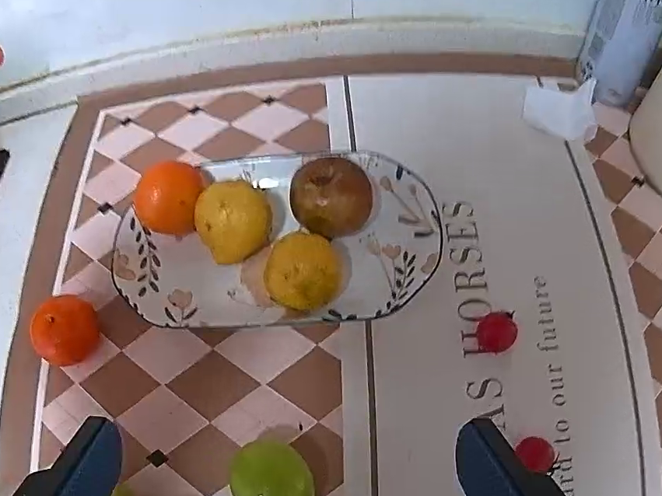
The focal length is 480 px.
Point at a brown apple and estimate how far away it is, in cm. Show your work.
Position in the image: (331, 191)
Endpoints: (290, 197), (373, 197)
Apparent size = 373 - 290 = 83 px
Physical size ≈ 6.3 cm
Depth = focal length * physical size / apparent size = 480 * 6.3 / 83 = 36.4 cm
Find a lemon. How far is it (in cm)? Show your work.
Position in the image: (232, 212)
Endpoints: (212, 184), (254, 253)
Apparent size = sqrt((254 - 212)^2 + (253 - 184)^2) = 81 px
Physical size ≈ 6.3 cm
Depth = focal length * physical size / apparent size = 480 * 6.3 / 81 = 37.3 cm
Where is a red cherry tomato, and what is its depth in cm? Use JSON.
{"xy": [495, 331], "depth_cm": 33.6}
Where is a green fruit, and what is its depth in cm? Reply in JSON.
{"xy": [271, 479], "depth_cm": 29.3}
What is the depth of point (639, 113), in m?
0.384
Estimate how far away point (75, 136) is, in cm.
51.2
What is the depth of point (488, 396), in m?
0.339
